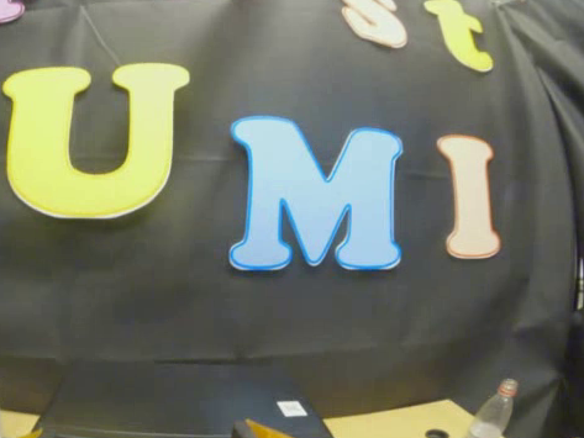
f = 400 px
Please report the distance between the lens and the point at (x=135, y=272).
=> That's 626 mm.
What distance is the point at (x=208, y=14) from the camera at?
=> Close to 714 mm.
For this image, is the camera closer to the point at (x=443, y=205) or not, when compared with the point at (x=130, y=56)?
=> no
